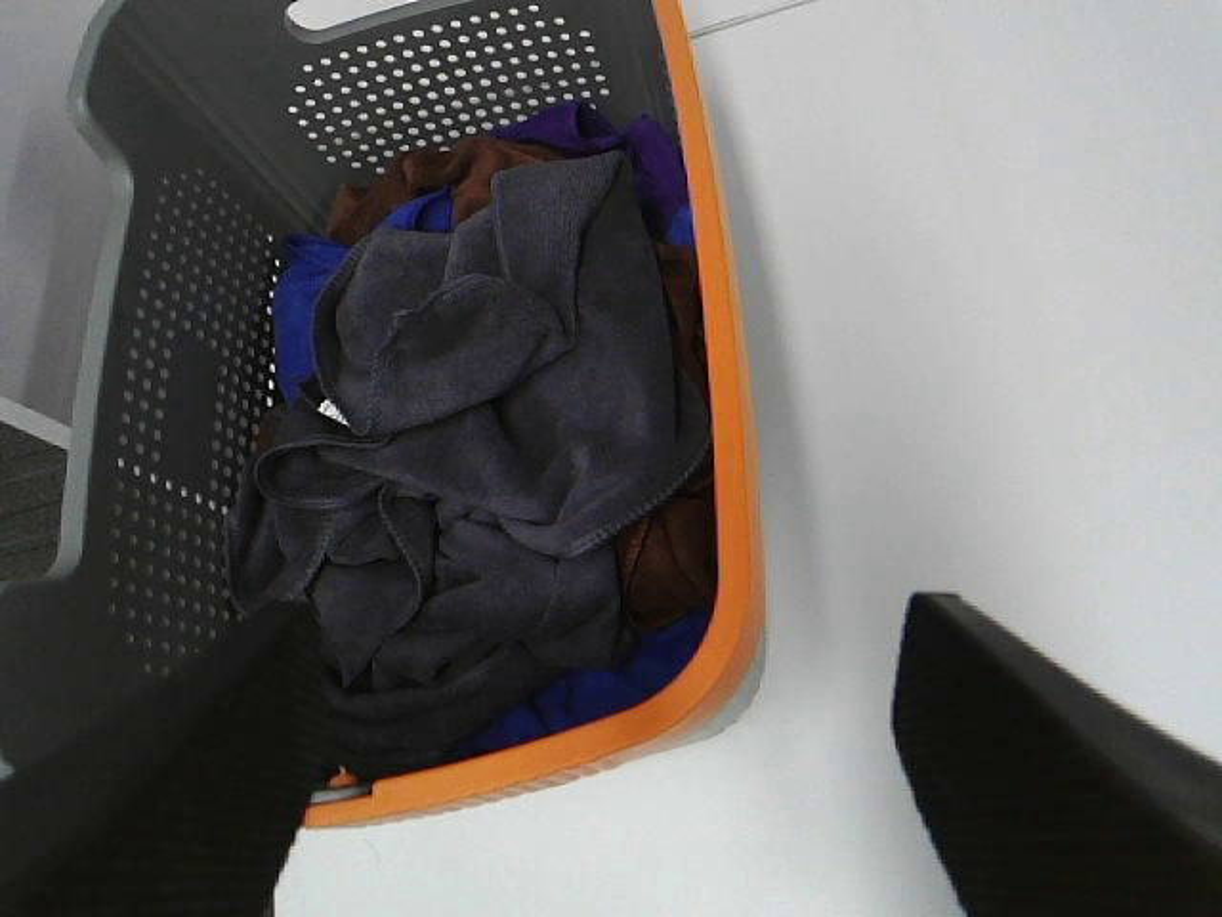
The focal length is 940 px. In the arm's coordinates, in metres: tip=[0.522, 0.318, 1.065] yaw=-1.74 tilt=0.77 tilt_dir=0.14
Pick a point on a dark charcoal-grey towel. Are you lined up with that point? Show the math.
Dark charcoal-grey towel: pixel (487, 430)
Going straight down, the gripper lands at: (800, 748)
Gap right in the picture ≈ -0.119 m
Gap up in the picture ≈ 0.126 m
Picture right, in the arm's axes = (cos(yaw), sin(yaw)) = (cos(-1.74), sin(-1.74)) = (-0.168, -0.986)
Picture up, in the arm's axes = (-sin(yaw), cos(yaw)) = (0.986, -0.168)
Move = gap right × picture right + gap up × picture up = -0.119 × (-0.168, -0.986) + 0.126 × (0.986, -0.168) = (0.144, 0.096) m
New position = tip + move = (0.522, 0.318) + (0.144, 0.096) = (0.666, 0.414) m
Length of the move = √(0.144² + 0.096²) = 0.173 m
Lined up (within 0.02 m)? 0.173 ≥ 0.02, so no
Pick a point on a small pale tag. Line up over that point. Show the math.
Small pale tag: pixel (329, 409)
Going straight down, the gripper lands at: (800, 748)
Gap right in the picture ≈ -0.192 m
Gap up in the picture ≈ 0.139 m
Picture right, in the arm's axes = (cos(yaw), sin(yaw)) = (cos(-1.74), sin(-1.74)) = (-0.168, -0.986)
Picture up, in the arm's axes = (-sin(yaw), cos(yaw)) = (0.986, -0.168)
Move = gap right × picture right + gap up × picture up = -0.192 × (-0.168, -0.986) + 0.139 × (0.986, -0.168) = (0.169, 0.166) m
New position = tip + move = (0.522, 0.318) + (0.169, 0.166) = (0.691, 0.484) m
Length of the move = √(0.169² + 0.166²) = 0.237 m
Lined up before the move (within 0.02 m)? 0.237 ≥ 0.02, so no
